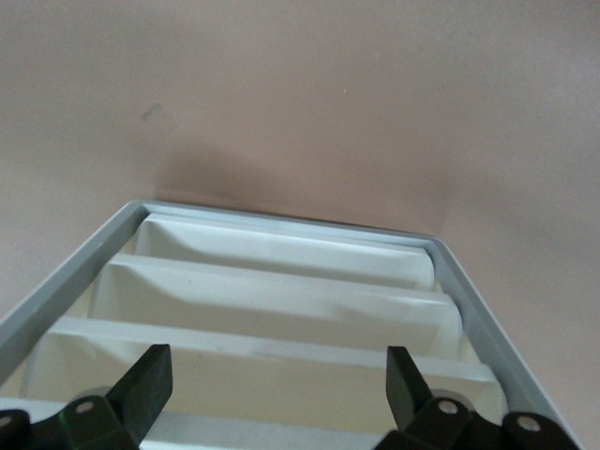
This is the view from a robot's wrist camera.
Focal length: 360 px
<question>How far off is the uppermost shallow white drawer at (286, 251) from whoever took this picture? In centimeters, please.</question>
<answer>~32.2 centimeters</answer>
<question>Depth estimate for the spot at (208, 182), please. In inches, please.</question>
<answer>~12.6 inches</answer>
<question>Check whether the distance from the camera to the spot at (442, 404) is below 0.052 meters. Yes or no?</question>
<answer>no</answer>
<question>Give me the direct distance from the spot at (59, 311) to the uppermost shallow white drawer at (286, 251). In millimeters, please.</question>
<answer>~172 millimeters</answer>
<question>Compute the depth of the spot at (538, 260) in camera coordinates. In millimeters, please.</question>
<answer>~345 millimeters</answer>
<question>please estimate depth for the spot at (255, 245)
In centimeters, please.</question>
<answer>~32.0 centimeters</answer>
